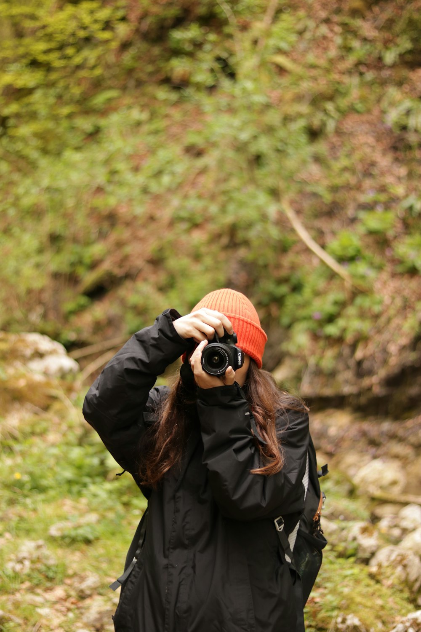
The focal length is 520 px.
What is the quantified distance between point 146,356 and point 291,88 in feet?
21.3

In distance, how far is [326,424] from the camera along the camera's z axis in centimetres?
542

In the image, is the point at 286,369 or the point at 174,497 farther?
the point at 286,369

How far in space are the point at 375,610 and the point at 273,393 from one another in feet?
5.26

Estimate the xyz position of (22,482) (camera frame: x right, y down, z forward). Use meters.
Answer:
(-1.47, 1.30, 4.06)

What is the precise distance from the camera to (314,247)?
618cm

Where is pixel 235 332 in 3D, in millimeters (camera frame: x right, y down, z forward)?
(89, 59, 1851)

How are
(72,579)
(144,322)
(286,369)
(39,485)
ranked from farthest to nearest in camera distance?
(144,322) > (286,369) > (39,485) > (72,579)

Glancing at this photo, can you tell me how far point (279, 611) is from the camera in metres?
1.61

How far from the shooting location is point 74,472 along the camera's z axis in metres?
4.27

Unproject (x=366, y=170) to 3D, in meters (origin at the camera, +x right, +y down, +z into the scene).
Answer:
(1.93, -1.79, 6.39)

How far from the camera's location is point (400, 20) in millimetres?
6844

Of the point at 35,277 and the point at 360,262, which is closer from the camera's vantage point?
the point at 360,262

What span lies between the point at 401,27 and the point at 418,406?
5046 millimetres

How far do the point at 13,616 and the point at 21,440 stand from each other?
83.8 inches

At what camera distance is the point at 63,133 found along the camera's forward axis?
357 inches

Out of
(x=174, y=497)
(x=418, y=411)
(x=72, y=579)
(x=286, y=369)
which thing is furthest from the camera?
(x=286, y=369)

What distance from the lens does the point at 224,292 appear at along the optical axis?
1.97 meters

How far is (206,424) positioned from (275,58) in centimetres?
706

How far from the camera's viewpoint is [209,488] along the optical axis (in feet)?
5.65

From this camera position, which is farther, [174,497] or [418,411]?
[418,411]

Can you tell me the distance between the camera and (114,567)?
3.21 metres

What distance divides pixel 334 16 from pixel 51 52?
4883mm
